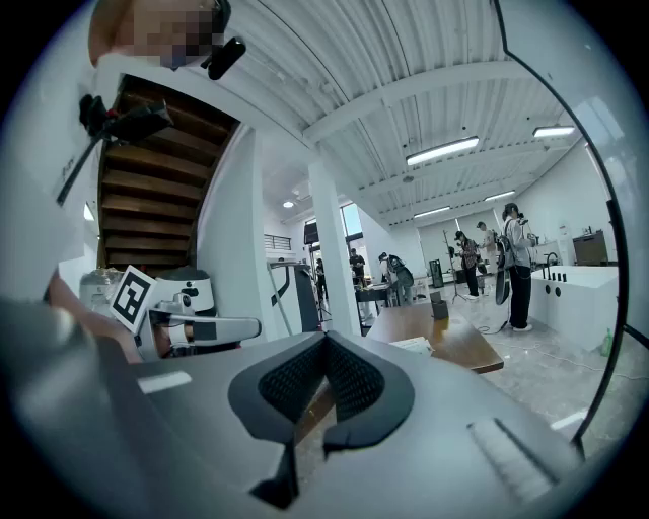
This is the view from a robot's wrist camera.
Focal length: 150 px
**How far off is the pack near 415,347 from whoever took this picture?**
Approximately 0.502m.

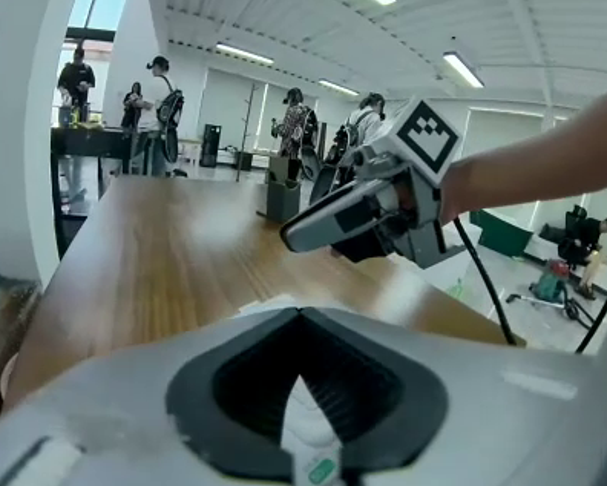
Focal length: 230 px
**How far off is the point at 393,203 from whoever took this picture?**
Approximately 0.192m.

